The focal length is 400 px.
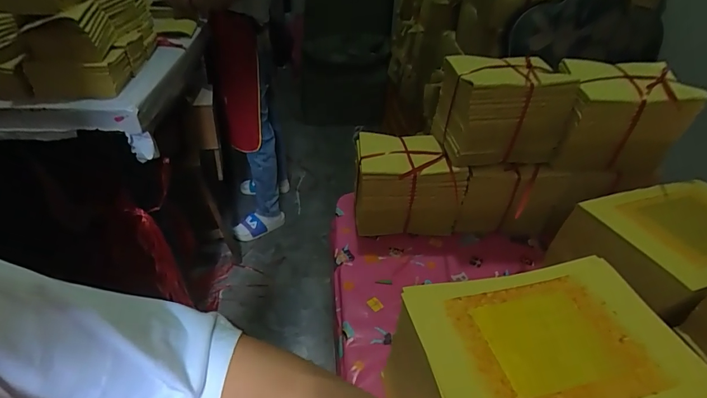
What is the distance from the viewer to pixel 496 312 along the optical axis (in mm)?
380

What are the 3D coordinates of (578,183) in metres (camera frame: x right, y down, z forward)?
(0.360, -0.025, 0.633)

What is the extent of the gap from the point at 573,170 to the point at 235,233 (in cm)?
137.5

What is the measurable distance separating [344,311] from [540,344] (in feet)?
0.895

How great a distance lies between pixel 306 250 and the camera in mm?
1632

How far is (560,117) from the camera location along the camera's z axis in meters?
0.567

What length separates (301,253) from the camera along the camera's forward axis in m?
1.624

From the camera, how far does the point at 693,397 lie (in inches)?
12.40

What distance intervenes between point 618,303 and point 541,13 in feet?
3.083

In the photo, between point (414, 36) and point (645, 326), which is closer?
point (645, 326)

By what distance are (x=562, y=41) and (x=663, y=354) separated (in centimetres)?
102.7

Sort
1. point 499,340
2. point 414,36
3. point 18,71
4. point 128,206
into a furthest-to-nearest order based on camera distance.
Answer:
1. point 414,36
2. point 128,206
3. point 18,71
4. point 499,340

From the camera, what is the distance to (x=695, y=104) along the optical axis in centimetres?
52.9

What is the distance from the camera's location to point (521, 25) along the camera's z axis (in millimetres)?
1085

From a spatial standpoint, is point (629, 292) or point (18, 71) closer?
point (629, 292)

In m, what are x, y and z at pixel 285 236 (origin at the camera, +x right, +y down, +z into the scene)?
(-0.288, 0.158, 1.681)

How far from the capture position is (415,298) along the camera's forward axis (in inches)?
15.25

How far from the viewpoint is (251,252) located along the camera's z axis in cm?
162.5

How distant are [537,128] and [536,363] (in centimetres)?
35.3

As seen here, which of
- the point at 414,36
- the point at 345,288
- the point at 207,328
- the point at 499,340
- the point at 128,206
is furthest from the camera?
the point at 414,36

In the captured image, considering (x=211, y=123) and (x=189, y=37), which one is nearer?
(x=189, y=37)

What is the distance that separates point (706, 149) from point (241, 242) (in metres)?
2.042

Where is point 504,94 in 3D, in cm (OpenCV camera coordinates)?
(20.4, -14.2, 53.6)
